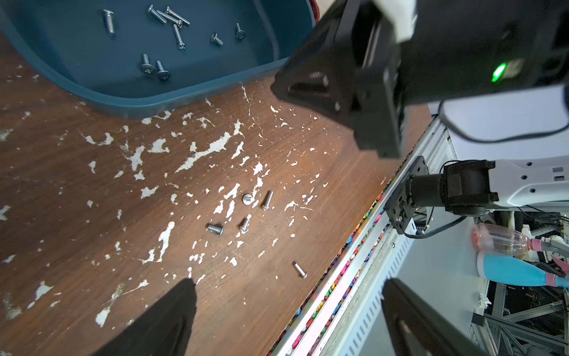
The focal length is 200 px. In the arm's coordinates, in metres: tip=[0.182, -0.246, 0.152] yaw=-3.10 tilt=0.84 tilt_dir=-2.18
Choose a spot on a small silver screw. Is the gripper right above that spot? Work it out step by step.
Small silver screw: pixel (212, 227)
Where the gripper would land: (212, 246)
Offset right in the picture ≈ -0.002 m
Offset up in the picture ≈ 0.017 m
Picture right, in the arm's axes = (cos(yaw), sin(yaw)) = (cos(-3.10), sin(-3.10)) = (-0.999, -0.042)
Picture up, in the arm's axes = (-sin(yaw), cos(yaw)) = (0.042, -0.999)
Move = offset right × picture right + offset up × picture up = -0.002 × (-0.999, -0.042) + 0.017 × (0.042, -0.999) = (0.003, -0.017) m
Target = tip + move = (0.182, -0.246) + (0.003, -0.017) = (0.185, -0.263) m
Length of the move = √(0.003² + (-0.017)²) = 0.017 m
Lined up (within 0.02 m)? 0.017 < 0.02, so yes
